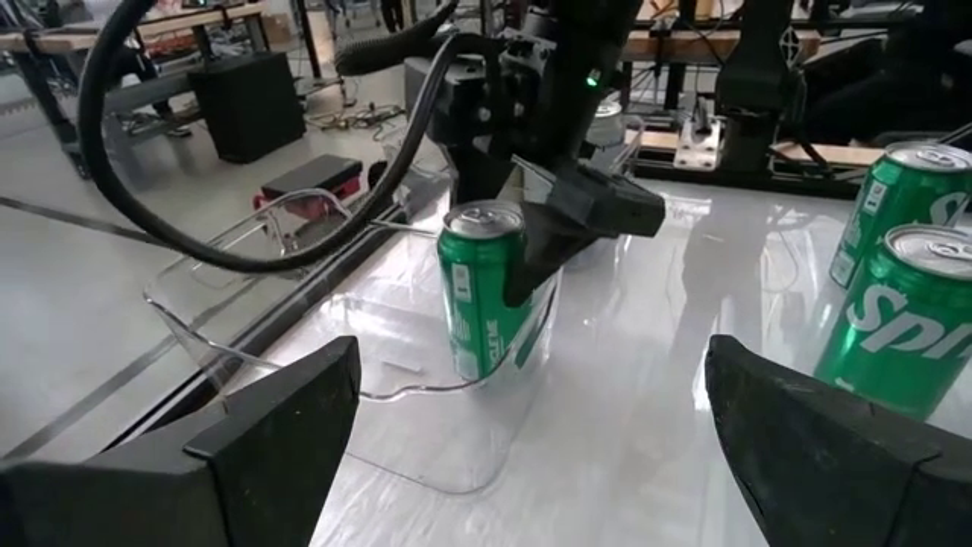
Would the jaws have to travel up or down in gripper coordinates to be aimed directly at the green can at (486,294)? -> The gripper should go down.
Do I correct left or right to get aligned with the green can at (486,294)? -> Left, no doubt.
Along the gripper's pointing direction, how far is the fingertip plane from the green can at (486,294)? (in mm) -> Close to 173 mm.
